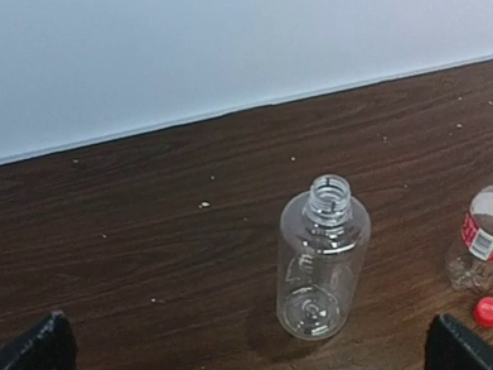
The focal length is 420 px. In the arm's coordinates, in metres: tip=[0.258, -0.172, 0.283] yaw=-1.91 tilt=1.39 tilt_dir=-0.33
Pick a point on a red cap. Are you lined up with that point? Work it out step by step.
Red cap: pixel (488, 313)
Spot straight below the gripper: below the image
Gap right in the image ≈ 0.230 m
Gap up in the image ≈ 0.134 m
Image right, in the arm's axes = (cos(yaw), sin(yaw)) = (cos(-1.91), sin(-1.91)) = (-0.333, -0.943)
Image up, in the arm's axes = (-sin(yaw), cos(yaw)) = (0.943, -0.333)
Move = gap right * image right + gap up * image up = 0.230 * (-0.333, -0.943) + 0.134 * (0.943, -0.333) = (0.050, -0.262) m
Target = tip + move = (0.258, -0.172) + (0.050, -0.262) = (0.308, -0.434) m
Length of the move = sqrt(0.050^2 + (-0.262)^2) = 0.267 m
Lined up (within 0.02 m)? 0.267 >= 0.02, so no
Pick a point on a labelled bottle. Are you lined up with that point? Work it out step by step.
Labelled bottle: pixel (325, 225)
Spot straight below the gripper: below the image
Gap right in the image ≈ 0.050 m
Gap up in the image ≈ 0.148 m
Image right, in the arm's axes = (cos(yaw), sin(yaw)) = (cos(-1.91), sin(-1.91)) = (-0.333, -0.943)
Image up, in the arm's axes = (-sin(yaw), cos(yaw)) = (0.943, -0.333)
Move = gap right * image right + gap up * image up = 0.050 * (-0.333, -0.943) + 0.148 * (0.943, -0.333) = (0.123, -0.096) m
Target = tip + move = (0.258, -0.172) + (0.123, -0.096) = (0.381, -0.268) m
Length of the move = sqrt(0.123^2 + (-0.096)^2) = 0.156 m
Lined up (within 0.02 m)? 0.156 >= 0.02, so no
